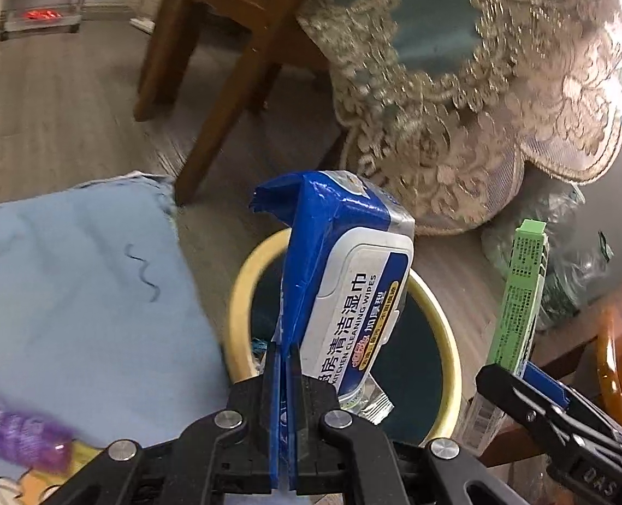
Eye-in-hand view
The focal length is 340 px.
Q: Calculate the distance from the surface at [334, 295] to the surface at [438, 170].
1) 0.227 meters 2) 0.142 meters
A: 1) 0.227 meters
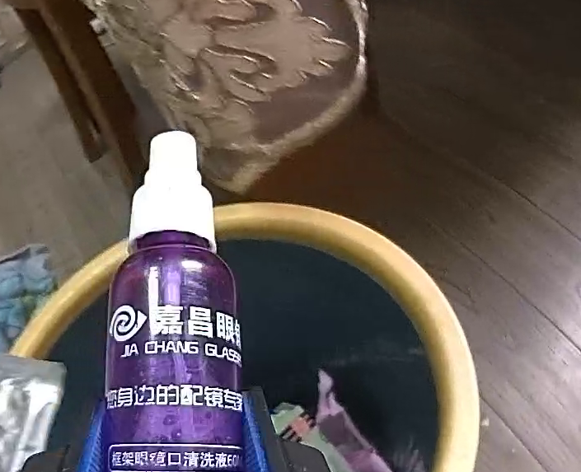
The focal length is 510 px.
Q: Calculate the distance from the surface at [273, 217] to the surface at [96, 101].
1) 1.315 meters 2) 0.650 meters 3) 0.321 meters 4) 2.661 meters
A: 3) 0.321 meters
